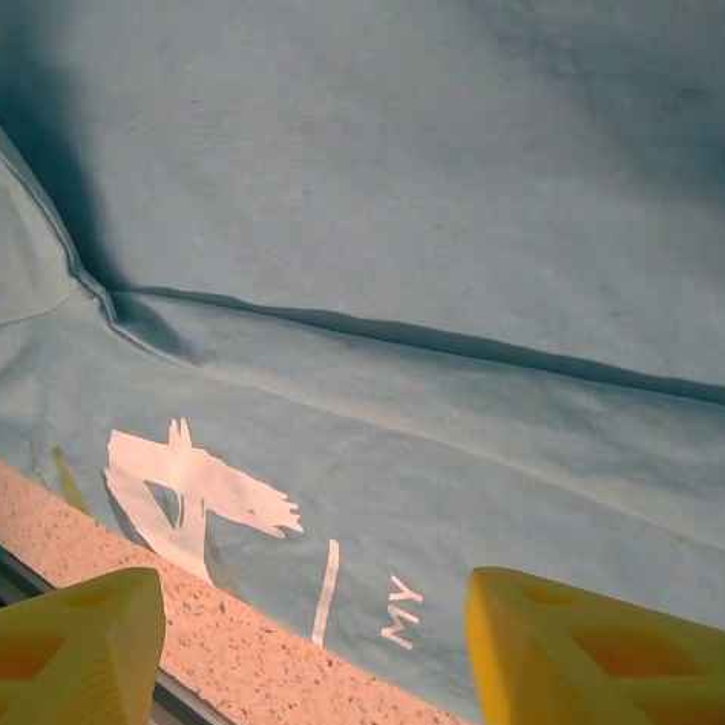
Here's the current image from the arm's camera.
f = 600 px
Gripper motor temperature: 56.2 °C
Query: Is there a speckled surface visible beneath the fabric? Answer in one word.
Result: Yes
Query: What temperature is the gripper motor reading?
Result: The gripper motor is reading 56.2 °C.
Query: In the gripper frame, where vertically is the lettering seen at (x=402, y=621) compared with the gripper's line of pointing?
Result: Down by 10.2 cm
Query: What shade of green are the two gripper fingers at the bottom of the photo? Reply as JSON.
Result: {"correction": "The gripper fingers are not green; they are yellow."}
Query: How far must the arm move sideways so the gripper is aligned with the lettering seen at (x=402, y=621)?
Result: Right by 3.3 cm
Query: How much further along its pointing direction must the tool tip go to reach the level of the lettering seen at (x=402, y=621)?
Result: 8.5 cm
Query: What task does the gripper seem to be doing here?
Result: It seems to be handling or folding a piece of clothing laid out on a surface.
